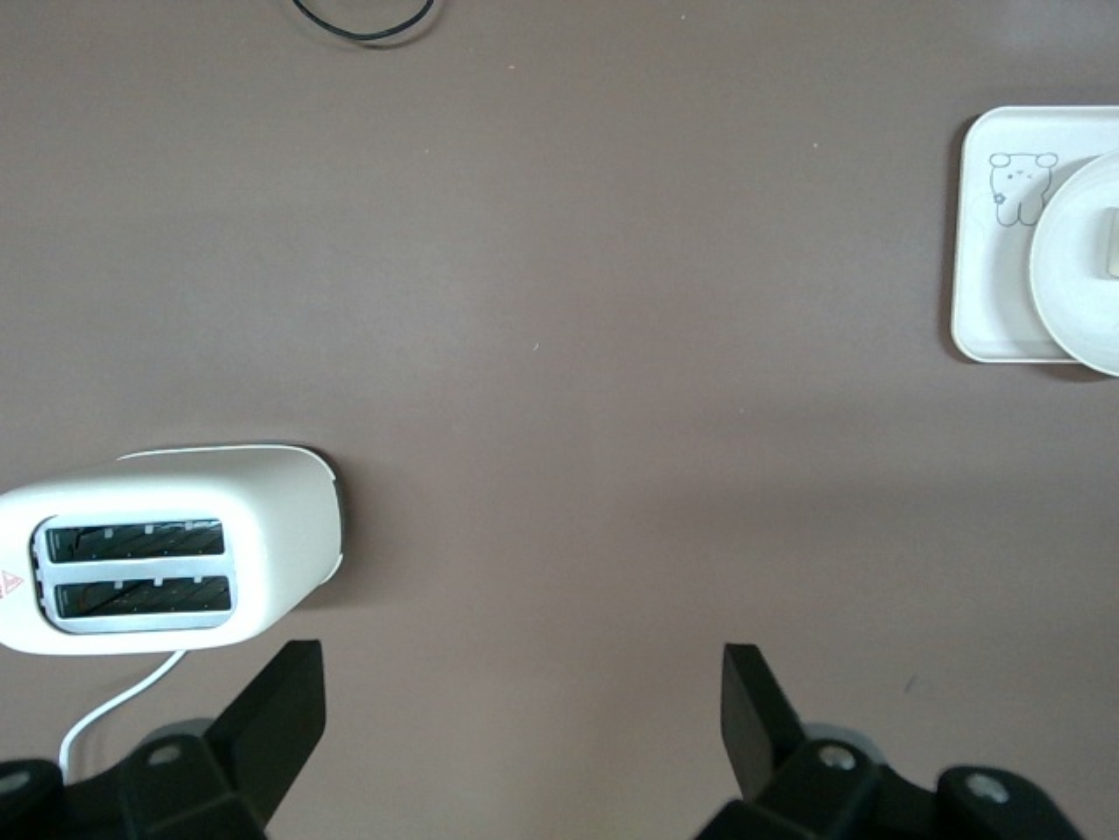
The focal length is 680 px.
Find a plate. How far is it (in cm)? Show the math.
Location: (1074, 289)
Edges: (1074, 175), (1074, 357)
Span in the image = 357 - 175 = 182 px
Actual span ≈ 15.9 cm
Distance = focal length · actual span / span in the image = 680 · 15.9 / 182 = 59.4 cm
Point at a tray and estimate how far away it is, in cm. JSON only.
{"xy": [1023, 153], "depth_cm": 59.4}
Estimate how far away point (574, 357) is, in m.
0.62
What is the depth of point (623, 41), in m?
0.59
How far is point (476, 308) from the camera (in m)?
0.61
